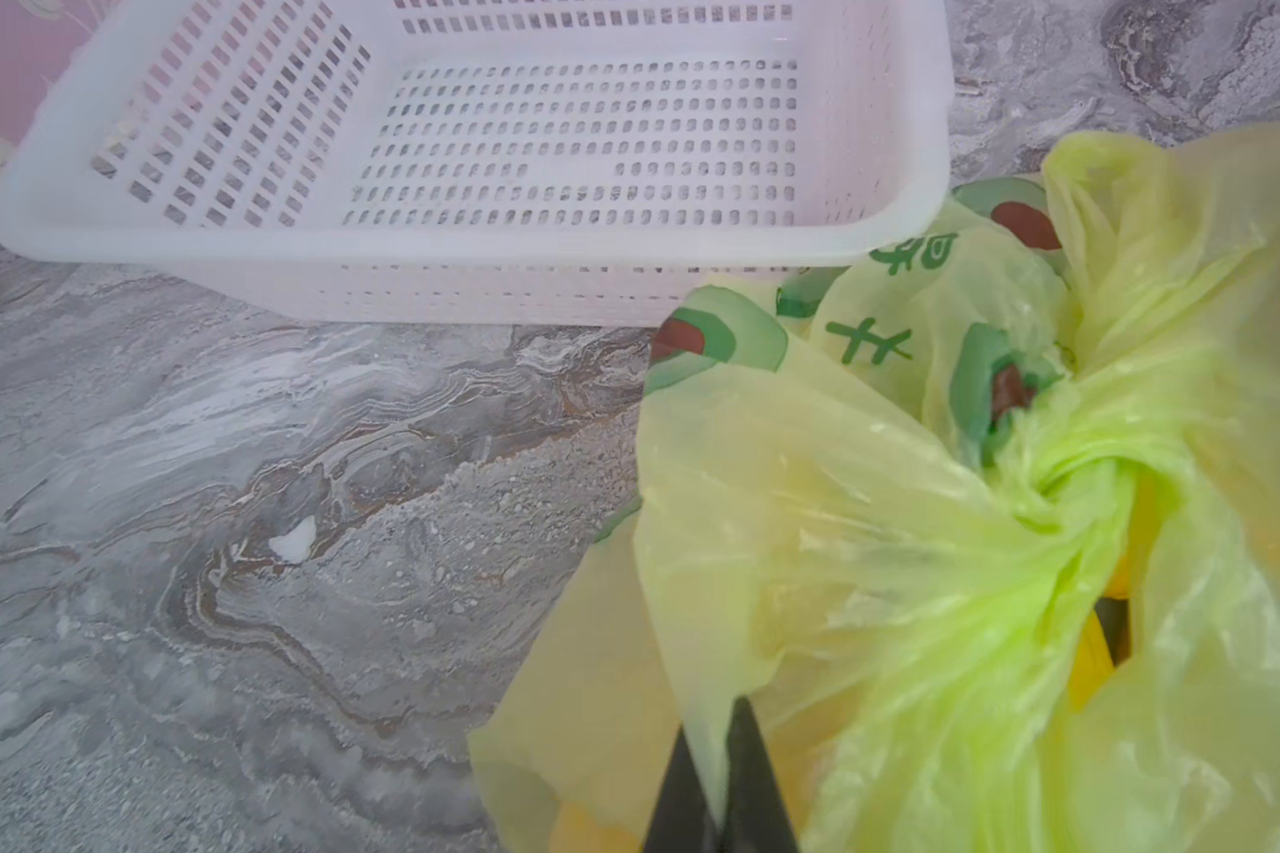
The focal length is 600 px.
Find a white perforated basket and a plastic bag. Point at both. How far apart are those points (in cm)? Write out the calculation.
White perforated basket: at (459, 90), depth ≈ 37.5 cm
Plastic bag: at (1216, 389), depth ≈ 13.0 cm
Offset across the image ≈ 32.3 cm
Depth offset = 37.5 − 13.0 = 24.5 cm
Distance = √(offset across the image² + depth offset²) = √(32.3² + 24.5²) = 40.5 cm
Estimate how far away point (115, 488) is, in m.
0.286
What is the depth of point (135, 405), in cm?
30.5
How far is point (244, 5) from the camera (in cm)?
31.0
